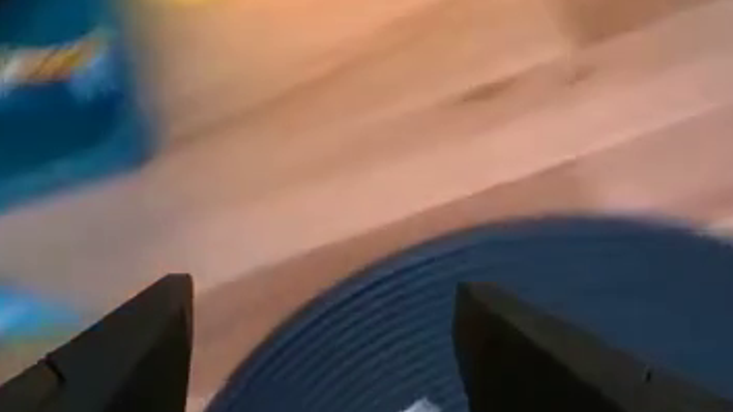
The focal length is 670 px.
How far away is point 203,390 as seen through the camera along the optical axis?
0.288m

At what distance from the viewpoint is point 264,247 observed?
296 mm

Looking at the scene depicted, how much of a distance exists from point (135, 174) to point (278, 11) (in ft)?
0.331

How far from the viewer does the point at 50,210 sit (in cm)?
29.4

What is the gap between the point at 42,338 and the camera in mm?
282

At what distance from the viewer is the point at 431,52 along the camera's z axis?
309 millimetres

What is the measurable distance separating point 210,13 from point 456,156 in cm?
13.2

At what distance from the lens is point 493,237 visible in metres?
0.300

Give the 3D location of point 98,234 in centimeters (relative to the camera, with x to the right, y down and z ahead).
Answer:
(-12.3, 1.3, 29.3)

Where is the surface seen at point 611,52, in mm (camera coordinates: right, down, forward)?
(107, -68, 312)

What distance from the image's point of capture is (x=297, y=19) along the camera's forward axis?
0.309 metres

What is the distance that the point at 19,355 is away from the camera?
0.283m

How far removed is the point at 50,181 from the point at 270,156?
3.99 inches

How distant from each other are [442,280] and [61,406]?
245mm

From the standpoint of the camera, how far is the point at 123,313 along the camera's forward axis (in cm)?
8.4

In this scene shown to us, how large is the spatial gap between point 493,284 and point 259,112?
0.128m

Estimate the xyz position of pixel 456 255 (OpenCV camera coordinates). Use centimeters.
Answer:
(3.8, 2.1, 29.8)

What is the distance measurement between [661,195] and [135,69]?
240 mm
